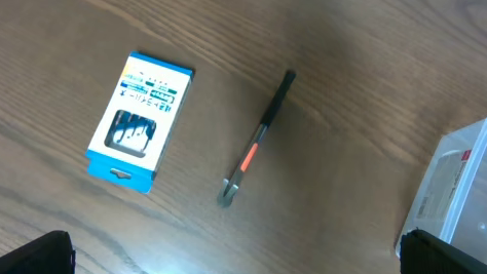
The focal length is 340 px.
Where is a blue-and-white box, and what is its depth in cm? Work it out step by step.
Location: (130, 138)
Opposite edges: (114, 183), (159, 61)
Size in the image = sqrt((159 - 114)^2 + (183 - 61)^2) = 130 px
Actual size: about 15.1 cm
Depth = focal length * actual size / size in the image = 340 * 15.1 / 130 = 39.5 cm
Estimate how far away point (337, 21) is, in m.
0.44
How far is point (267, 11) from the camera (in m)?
0.44
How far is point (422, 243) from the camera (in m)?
0.09
